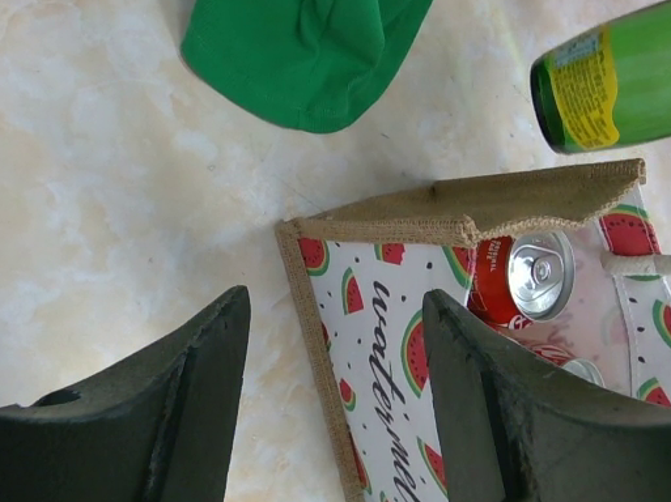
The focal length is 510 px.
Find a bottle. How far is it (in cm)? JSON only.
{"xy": [654, 73], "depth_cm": 24.0}
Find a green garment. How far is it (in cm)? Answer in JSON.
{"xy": [310, 11], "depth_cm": 28.9}
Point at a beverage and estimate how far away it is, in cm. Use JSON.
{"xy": [523, 283], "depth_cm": 26.3}
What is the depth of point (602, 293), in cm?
30.1
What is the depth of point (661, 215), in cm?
54.3
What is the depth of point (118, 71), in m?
0.27
